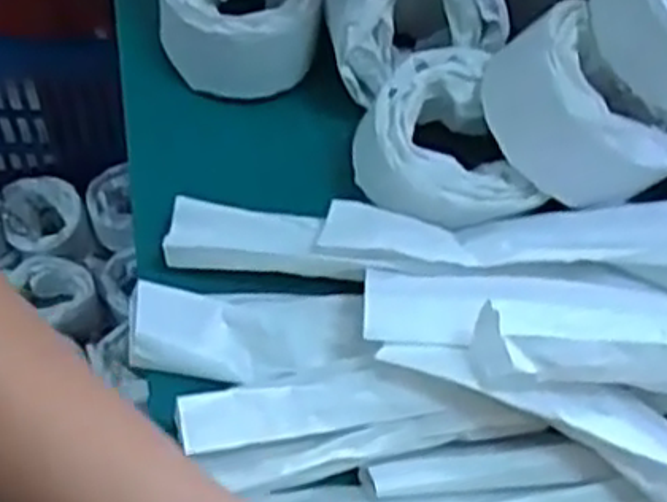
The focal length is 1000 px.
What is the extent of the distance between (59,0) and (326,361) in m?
0.72

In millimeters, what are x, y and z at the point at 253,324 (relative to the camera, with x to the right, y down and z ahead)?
(-37, 34, 458)

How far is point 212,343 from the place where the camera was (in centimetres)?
45.4

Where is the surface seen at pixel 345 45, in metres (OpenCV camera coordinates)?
(0.006, -0.101, 0.498)

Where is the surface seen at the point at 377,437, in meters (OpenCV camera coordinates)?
(0.018, 0.077, 0.407)

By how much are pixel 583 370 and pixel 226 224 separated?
18.4 centimetres

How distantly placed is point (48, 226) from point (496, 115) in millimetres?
794

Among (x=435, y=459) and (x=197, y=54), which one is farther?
(x=197, y=54)

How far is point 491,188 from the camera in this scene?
0.47 metres

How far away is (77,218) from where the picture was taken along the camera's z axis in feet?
3.68

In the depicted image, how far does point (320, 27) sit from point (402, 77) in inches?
3.14

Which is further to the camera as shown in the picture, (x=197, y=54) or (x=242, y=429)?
(x=197, y=54)

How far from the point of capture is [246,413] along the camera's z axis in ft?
1.32

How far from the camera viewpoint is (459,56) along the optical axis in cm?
49.0

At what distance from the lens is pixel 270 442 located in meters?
0.40

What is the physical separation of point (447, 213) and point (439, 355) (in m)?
0.09

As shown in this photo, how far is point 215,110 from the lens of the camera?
2.057 feet

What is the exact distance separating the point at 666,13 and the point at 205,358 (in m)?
0.24

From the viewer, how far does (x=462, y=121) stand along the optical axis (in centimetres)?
50.5

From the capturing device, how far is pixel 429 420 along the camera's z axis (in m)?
0.41
